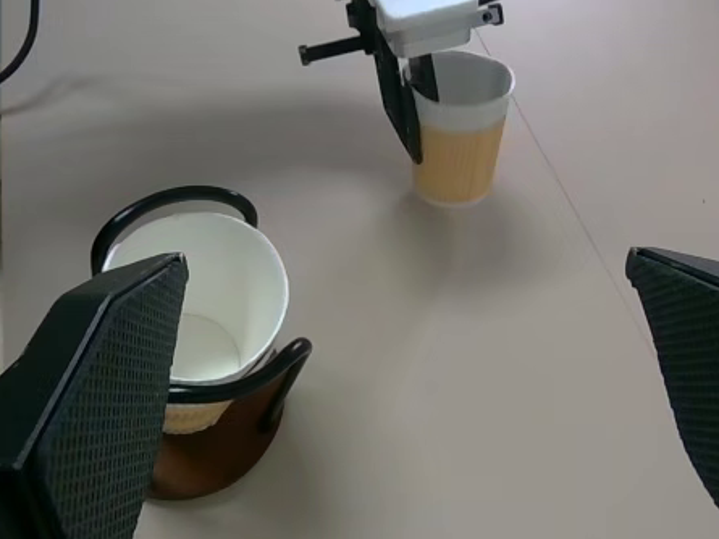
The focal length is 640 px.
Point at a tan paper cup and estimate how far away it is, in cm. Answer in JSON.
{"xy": [464, 123], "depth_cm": 39.1}
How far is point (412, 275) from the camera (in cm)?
41.9
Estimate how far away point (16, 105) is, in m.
0.408
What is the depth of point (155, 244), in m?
0.255
